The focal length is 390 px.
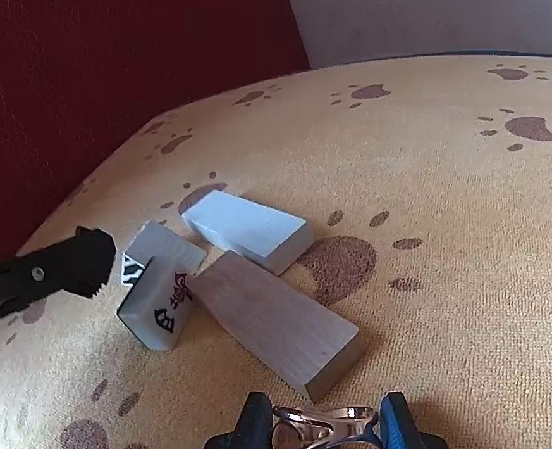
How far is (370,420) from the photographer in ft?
0.340

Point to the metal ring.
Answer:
(327, 442)

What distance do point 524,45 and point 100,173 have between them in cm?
152.1

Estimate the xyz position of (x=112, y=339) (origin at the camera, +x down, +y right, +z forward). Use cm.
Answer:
(5.9, -9.2, 19.6)

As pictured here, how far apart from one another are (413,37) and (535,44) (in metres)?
0.492

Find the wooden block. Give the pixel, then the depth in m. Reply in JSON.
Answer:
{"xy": [279, 325], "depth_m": 0.143}

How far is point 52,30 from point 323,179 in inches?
19.53

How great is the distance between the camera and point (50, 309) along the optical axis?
0.250 metres

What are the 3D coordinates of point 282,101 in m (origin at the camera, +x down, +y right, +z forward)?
(-0.135, 0.004, 0.413)

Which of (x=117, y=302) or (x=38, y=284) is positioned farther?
(x=117, y=302)

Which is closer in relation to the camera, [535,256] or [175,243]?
[535,256]

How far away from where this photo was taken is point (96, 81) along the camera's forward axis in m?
0.535

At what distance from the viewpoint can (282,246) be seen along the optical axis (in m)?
0.185

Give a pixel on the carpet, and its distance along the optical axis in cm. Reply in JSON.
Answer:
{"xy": [485, 249], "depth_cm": 15.6}

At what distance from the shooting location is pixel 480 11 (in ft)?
3.936

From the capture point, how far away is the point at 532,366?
4.15 inches

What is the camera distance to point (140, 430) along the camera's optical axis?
0.466 ft

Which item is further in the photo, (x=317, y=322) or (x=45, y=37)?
(x=45, y=37)

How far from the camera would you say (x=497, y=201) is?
0.178 m

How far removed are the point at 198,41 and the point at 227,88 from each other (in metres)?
0.148
